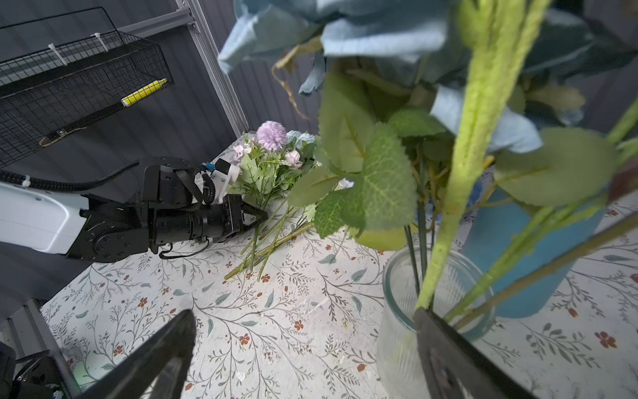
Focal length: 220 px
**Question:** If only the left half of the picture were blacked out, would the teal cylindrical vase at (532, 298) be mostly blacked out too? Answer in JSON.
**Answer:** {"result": "no"}

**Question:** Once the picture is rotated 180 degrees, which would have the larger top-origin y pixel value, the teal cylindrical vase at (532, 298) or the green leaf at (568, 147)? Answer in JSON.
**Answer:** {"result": "the green leaf"}

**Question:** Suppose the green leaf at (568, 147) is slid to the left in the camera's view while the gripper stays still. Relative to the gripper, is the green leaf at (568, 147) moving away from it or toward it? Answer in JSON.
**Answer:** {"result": "toward it"}

